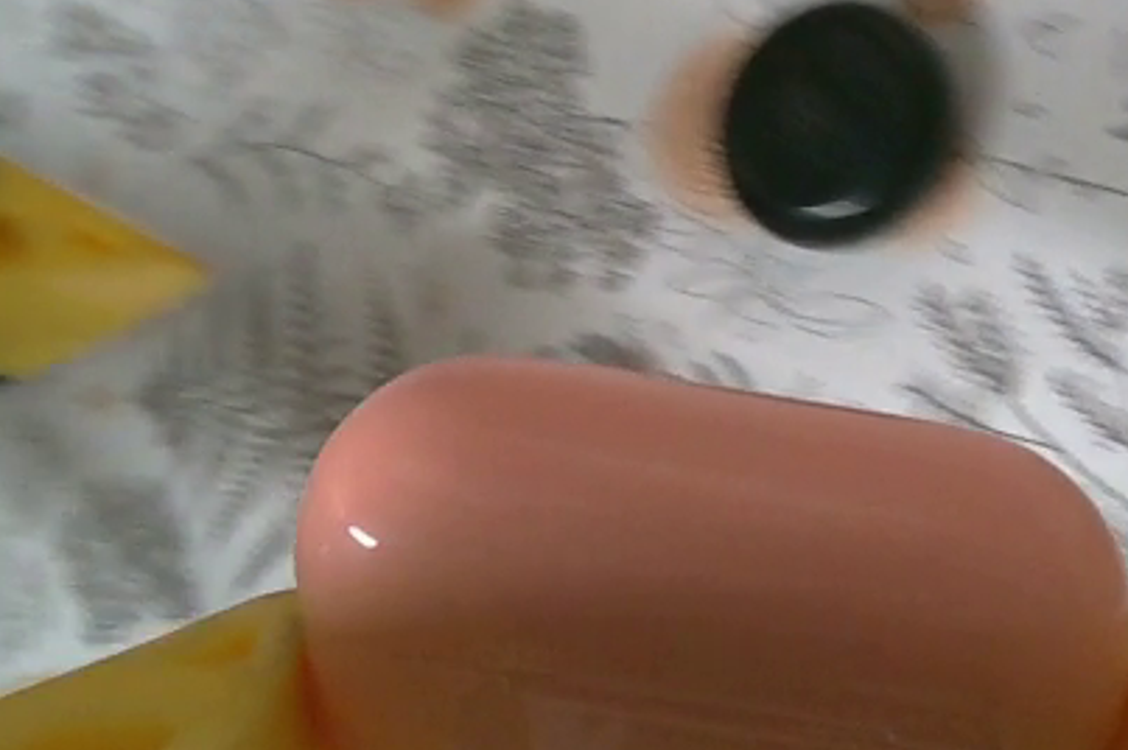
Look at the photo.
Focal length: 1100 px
Which vertical rule-of-thirds line is the black round disc farther from: right or left? Return JSON.
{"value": "left"}

Which border of the frame, right or left, lies nearest the black round disc? Return JSON.
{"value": "right"}

